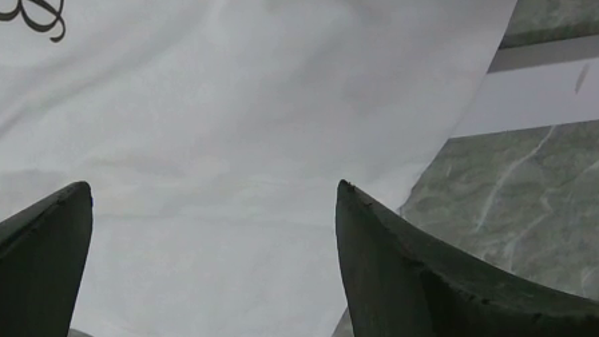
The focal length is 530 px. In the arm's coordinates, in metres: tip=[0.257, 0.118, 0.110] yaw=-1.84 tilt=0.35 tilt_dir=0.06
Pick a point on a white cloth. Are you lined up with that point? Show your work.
White cloth: at (274, 10)
Going straight down, the gripper lands at: (246, 58)
Error right in the picture ≈ 0.012 m
Error up in the picture ≈ 0.022 m
Picture right, in the arm's axes = (cos(yaw), sin(yaw)) = (cos(-1.84), sin(-1.84)) = (-0.266, -0.964)
Picture up, in the arm's axes = (-sin(yaw), cos(yaw)) = (0.964, -0.266)
Move = error right * picture right + error up * picture up = 0.012 * (-0.266, -0.964) + 0.022 * (0.964, -0.266) = (0.018, -0.017) m
Target = tip + move = (0.257, 0.118) + (0.018, -0.017) = (0.275, 0.101) m
Distance to move = sqrt(0.018^2 + (-0.017)^2) = 0.025 m
Lined up (within 0.02 m)? 0.025 >= 0.02, so no
